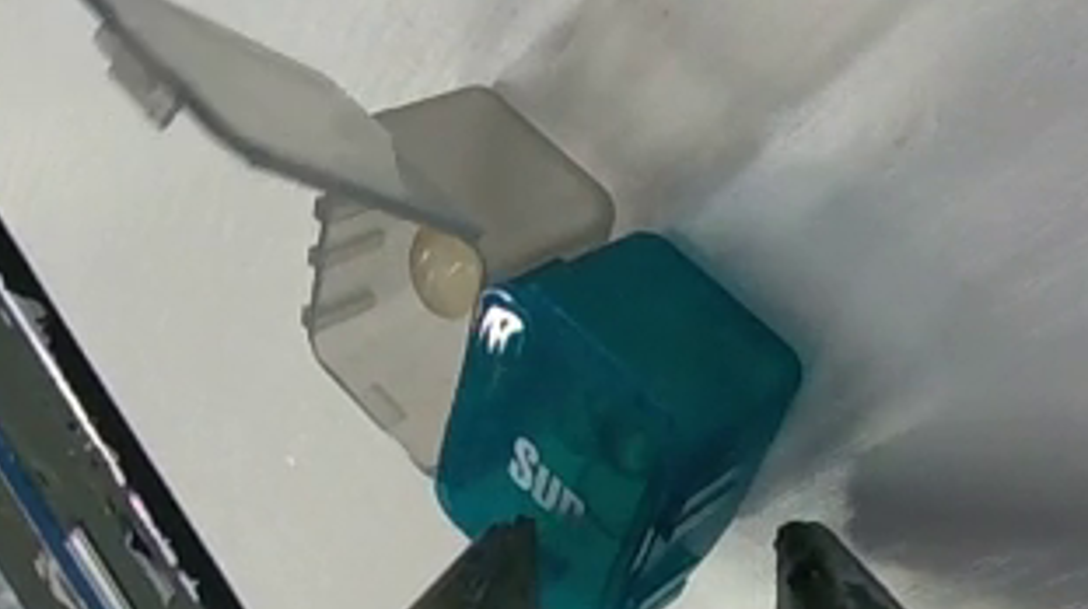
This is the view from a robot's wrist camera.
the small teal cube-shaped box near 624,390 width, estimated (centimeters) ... 3.6
